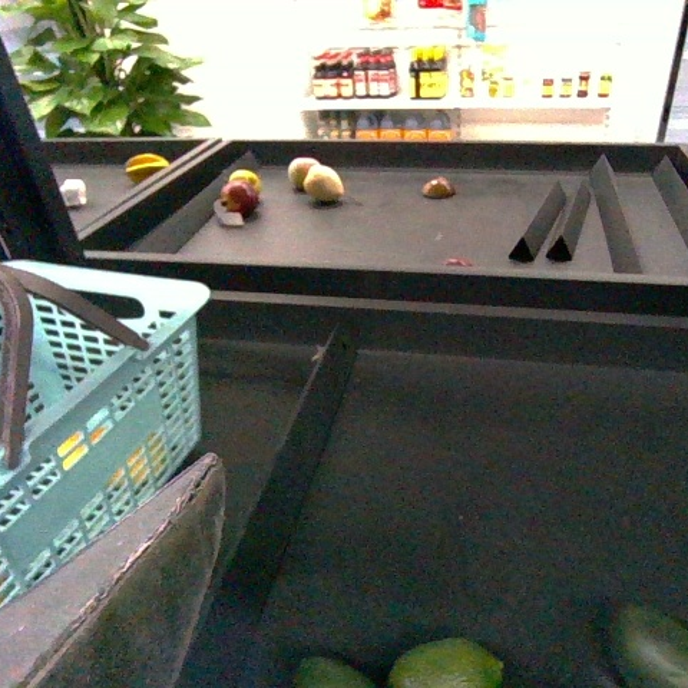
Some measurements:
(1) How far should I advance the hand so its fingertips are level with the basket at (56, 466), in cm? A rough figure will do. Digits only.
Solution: 21
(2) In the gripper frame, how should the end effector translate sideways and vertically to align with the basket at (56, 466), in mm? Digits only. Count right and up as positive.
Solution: [-248, -188]
